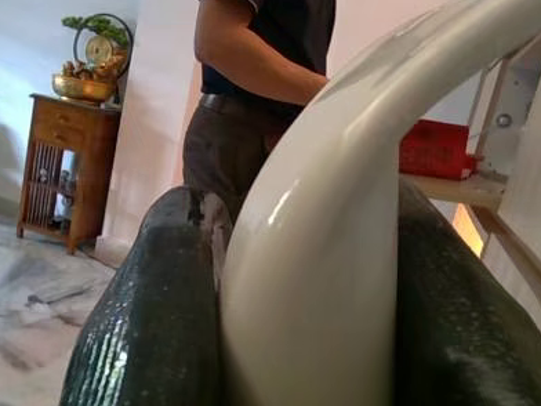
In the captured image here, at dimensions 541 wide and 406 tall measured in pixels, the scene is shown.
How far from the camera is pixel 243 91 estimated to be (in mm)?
1040

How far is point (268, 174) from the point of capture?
0.065 metres

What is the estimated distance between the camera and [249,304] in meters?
0.062

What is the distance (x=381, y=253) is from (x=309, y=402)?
0.059 ft

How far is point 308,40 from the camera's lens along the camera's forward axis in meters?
1.005

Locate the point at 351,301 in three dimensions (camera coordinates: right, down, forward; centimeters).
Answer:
(0.8, 1.1, 6.1)

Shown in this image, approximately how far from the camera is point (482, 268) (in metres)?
0.071

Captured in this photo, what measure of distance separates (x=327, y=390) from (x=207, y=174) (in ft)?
3.297

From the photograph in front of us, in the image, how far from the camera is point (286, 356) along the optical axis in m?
0.060

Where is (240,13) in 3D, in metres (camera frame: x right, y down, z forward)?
(-0.050, -0.311, 0.911)

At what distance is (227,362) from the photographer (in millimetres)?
62

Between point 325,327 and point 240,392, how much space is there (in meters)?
0.012

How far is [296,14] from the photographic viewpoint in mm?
991

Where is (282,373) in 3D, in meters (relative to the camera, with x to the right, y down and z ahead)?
(0.001, 0.019, 0.061)

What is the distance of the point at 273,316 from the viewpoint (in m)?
0.060

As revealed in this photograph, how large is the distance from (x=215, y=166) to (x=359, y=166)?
38.73 inches
